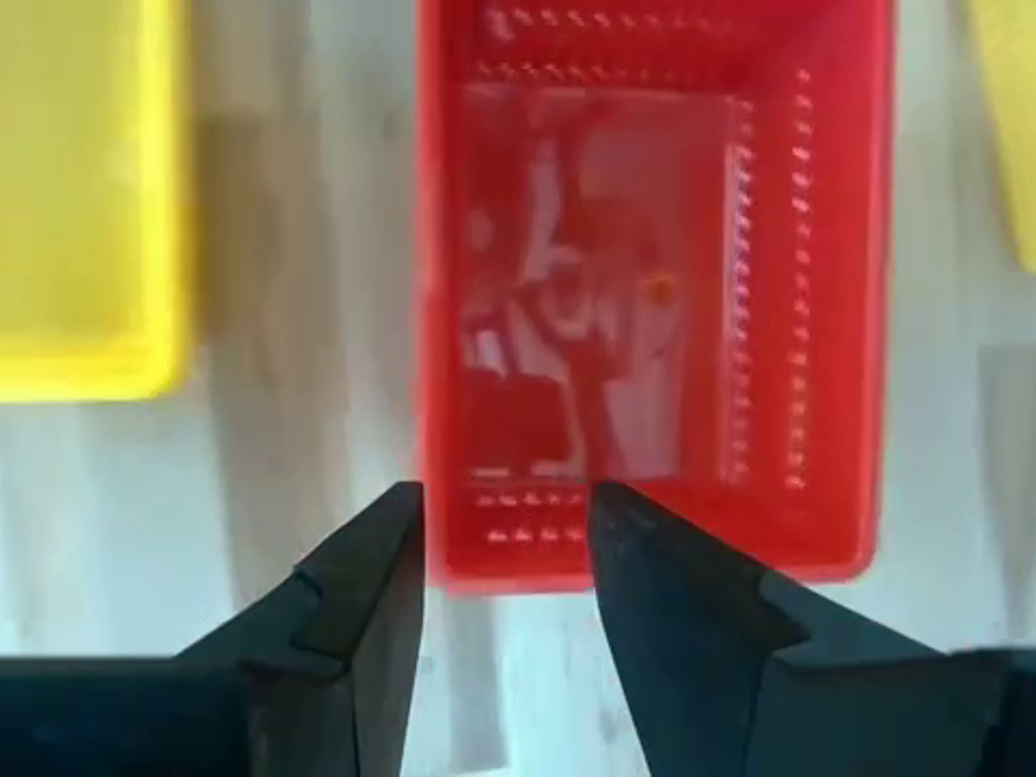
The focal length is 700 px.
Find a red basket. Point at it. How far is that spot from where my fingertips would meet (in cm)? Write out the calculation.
Where the fingertips would meet: pixel (517, 517), depth ≈ 11.0 cm
Red basket: pixel (655, 147), depth ≈ 23.1 cm
Ahead = object depth − fingertip depth = 23.1 − 11.0 = 12.1 cm
Right of the fingertips ≈ 5.7 cm
Down from the fingertips ≈ -10.1 cm
Distance = √(ahead² + right² + down²) = √(12.1² + 5.7² + (-10.1)²) = 16.8 cm
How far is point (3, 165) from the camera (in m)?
0.22
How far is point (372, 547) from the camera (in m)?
0.08
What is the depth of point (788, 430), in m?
0.20
